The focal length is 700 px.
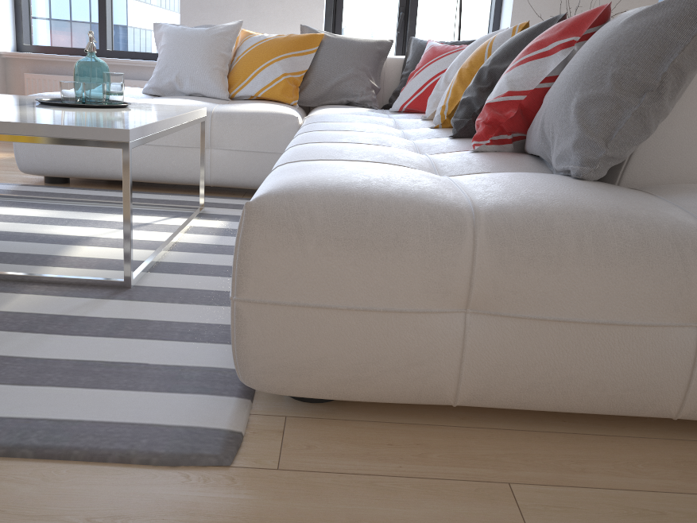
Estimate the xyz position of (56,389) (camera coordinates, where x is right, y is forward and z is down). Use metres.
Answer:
(-0.55, 1.33, 0.24)

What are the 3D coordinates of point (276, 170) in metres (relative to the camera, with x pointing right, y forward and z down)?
(-0.16, 1.56, -0.20)

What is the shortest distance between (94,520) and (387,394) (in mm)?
535

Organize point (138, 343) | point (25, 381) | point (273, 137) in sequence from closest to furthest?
point (25, 381) → point (138, 343) → point (273, 137)

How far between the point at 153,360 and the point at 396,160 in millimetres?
731

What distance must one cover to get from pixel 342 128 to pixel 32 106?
1.05 metres

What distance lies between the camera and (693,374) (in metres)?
1.27

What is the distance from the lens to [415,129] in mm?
2665

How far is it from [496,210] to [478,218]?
4 cm

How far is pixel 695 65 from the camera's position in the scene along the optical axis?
146 centimetres

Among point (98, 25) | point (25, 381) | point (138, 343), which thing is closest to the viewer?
point (25, 381)

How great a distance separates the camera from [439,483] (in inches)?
44.7

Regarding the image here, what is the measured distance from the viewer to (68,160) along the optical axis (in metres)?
3.29

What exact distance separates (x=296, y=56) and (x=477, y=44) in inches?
47.1

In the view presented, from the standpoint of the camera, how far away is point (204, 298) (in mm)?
1891

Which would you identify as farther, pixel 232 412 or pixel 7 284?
pixel 7 284

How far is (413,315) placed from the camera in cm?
123

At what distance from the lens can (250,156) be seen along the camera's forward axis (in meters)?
3.29

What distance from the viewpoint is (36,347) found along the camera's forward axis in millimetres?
1504

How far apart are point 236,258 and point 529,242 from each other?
50 cm

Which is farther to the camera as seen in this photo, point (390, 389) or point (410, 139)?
point (410, 139)

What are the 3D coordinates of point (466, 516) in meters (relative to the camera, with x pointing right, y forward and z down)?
(0.18, 1.06, 0.38)

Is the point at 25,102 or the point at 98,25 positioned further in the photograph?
the point at 98,25
